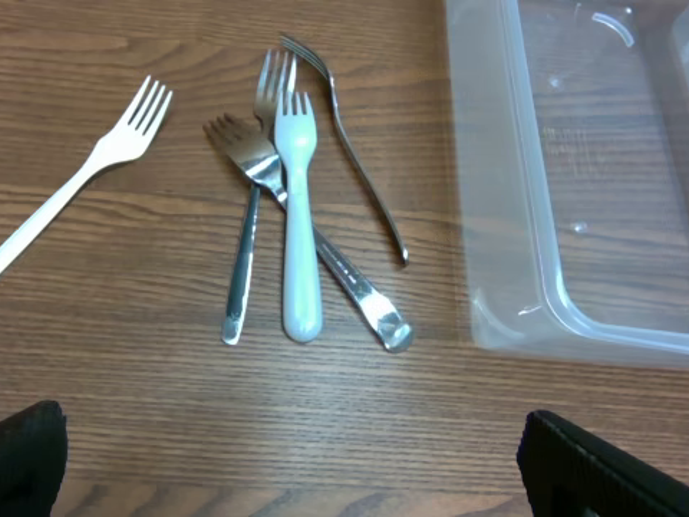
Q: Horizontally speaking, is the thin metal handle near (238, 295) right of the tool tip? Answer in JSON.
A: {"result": false}
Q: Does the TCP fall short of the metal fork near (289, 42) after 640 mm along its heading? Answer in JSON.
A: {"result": false}
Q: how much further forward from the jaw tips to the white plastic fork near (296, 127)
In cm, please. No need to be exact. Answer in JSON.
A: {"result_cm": 22}
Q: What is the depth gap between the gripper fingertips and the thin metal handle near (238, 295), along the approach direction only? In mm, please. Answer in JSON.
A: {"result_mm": 161}
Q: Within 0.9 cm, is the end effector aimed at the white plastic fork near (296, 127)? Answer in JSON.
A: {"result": false}
